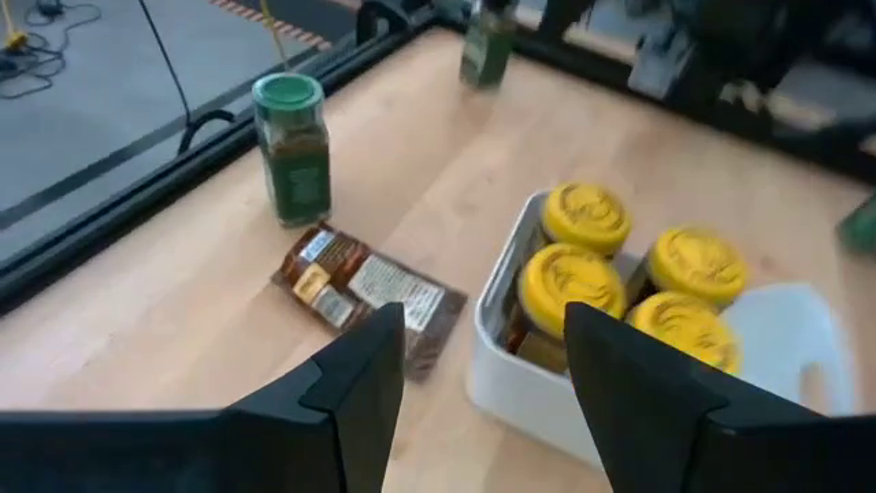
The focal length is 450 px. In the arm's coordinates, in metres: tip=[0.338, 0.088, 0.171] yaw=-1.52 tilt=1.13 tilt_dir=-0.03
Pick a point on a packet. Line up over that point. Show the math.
Packet: pixel (367, 291)
Going straight down, the gripper lands: below the image
Gap right in the image ≈ -0.039 m
Gap up in the image ≈ 0.138 m
Image right, in the arm's axes = (cos(yaw), sin(yaw)) = (cos(-1.52), sin(-1.52)) = (0.051, -0.999)
Image up, in the arm's axes = (-sin(yaw), cos(yaw)) = (0.999, 0.051)
Move = gap right × image right + gap up × image up = -0.039 × (0.051, -0.999) + 0.138 × (0.999, 0.051) = (0.136, 0.046) m
New position = tip + move = (0.338, 0.088) + (0.136, 0.046) = (0.474, 0.134) m
Length of the move = √(0.136² + 0.046²) = 0.144 m
Lined up before moving (within 0.02 m)? 0.144 ≥ 0.02, so no
